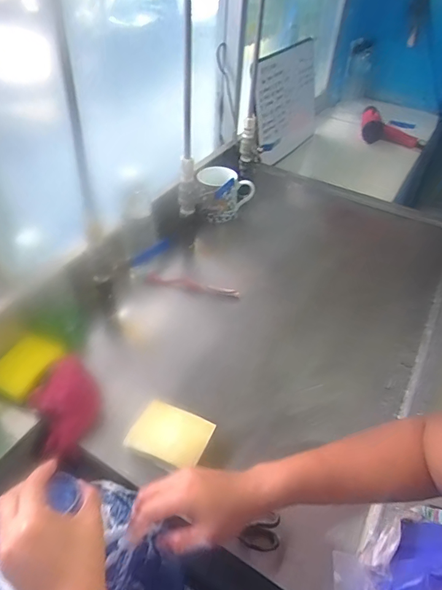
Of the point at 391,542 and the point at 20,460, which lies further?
the point at 20,460

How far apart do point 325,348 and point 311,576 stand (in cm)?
34.0

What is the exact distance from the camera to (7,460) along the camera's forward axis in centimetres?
56.0

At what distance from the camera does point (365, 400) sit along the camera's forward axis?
0.638 m

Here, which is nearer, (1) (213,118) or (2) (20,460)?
(2) (20,460)

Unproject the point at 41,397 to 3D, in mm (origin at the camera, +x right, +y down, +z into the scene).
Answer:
(-257, 146, 583)

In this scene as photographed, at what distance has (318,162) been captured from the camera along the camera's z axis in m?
1.506

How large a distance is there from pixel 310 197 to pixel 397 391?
1.948ft

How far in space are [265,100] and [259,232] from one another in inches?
15.97

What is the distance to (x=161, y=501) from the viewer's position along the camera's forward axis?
0.395 metres

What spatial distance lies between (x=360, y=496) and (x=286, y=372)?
253 millimetres

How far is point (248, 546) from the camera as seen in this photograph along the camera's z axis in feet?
1.571

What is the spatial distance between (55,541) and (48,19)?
83.95 inches

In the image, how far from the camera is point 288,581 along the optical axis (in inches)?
18.32

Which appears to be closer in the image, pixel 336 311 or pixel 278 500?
pixel 278 500

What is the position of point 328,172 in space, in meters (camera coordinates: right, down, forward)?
(0.407, -0.462, 1.541)

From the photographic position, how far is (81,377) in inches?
24.26

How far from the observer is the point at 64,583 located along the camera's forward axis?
1.066ft

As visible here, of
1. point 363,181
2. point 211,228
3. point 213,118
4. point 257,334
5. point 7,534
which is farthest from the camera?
point 363,181

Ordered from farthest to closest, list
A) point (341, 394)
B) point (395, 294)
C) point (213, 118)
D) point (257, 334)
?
1. point (213, 118)
2. point (395, 294)
3. point (257, 334)
4. point (341, 394)

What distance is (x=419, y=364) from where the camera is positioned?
66.6 cm

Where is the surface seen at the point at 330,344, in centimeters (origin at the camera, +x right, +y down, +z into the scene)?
(19.2, 8.6, 71.4)

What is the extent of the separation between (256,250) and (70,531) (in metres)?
0.742
